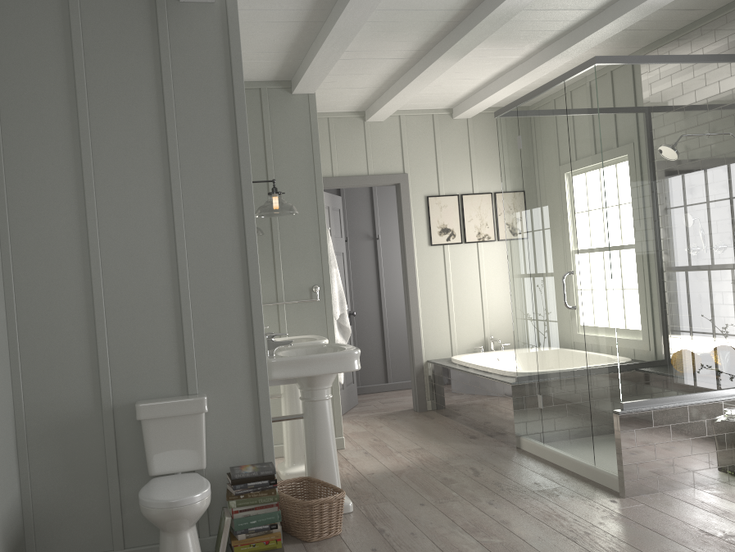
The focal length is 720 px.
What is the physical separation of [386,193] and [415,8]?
3.92 metres

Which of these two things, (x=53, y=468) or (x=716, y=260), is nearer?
(x=53, y=468)

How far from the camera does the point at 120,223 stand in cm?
338

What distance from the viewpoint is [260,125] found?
210 inches

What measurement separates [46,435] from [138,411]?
455mm

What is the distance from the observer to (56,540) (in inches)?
129

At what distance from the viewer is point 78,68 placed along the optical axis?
131 inches

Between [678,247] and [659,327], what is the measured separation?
1.50 feet

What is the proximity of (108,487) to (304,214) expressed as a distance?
8.68 feet

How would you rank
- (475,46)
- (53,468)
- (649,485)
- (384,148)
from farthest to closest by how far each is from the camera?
(384,148) > (475,46) > (649,485) > (53,468)

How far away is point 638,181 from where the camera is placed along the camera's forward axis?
159 inches

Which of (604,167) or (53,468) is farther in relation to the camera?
(604,167)

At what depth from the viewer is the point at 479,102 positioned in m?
6.27

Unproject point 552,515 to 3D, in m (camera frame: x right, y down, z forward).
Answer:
(0.94, 1.21, 3.72)

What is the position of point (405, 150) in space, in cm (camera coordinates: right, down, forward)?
(35, -115, 671)

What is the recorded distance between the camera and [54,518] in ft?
10.8

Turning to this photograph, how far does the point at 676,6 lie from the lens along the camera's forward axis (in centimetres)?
459

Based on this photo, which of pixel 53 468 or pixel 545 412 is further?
pixel 545 412

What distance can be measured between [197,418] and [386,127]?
402 cm

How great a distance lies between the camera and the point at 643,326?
4.02m

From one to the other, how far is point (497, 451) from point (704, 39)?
10.00ft

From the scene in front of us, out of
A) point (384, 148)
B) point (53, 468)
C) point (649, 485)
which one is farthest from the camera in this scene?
point (384, 148)

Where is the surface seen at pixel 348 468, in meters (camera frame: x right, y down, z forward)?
(-0.13, 1.30, 4.88)
